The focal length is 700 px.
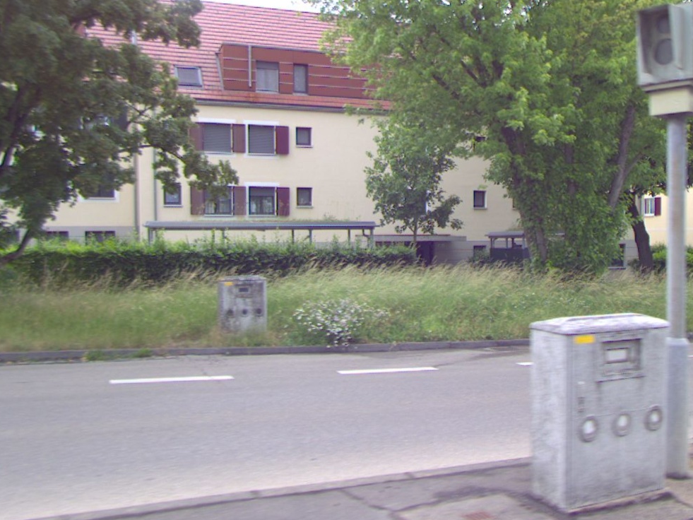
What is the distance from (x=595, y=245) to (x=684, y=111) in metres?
14.3

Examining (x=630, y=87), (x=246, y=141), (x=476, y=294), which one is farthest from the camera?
(x=246, y=141)

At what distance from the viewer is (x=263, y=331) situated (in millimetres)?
11834

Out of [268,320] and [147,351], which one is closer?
[147,351]

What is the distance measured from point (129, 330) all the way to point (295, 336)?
267cm

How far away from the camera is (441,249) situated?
3623 centimetres

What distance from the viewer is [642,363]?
12.9ft

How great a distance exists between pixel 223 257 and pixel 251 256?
0.91 meters

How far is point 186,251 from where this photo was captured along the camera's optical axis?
21.6 metres

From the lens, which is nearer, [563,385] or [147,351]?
[563,385]

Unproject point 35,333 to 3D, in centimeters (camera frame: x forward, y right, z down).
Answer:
(1129, -488, 112)

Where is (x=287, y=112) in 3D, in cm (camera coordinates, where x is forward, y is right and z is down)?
(3351, -277, -677)

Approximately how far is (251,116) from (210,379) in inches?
1008

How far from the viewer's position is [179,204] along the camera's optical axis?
3219cm

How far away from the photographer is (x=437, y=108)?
54.9 ft

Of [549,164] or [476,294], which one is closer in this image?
[476,294]

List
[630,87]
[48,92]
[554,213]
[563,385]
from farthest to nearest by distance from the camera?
[554,213] → [48,92] → [630,87] → [563,385]

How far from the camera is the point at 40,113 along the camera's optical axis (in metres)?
14.5

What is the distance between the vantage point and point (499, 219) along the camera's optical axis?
37.2m

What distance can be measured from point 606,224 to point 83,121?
12.6 meters

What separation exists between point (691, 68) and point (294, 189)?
99.0 feet

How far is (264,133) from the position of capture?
33364 millimetres

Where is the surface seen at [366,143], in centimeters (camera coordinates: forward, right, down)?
(3476, 102, -559)
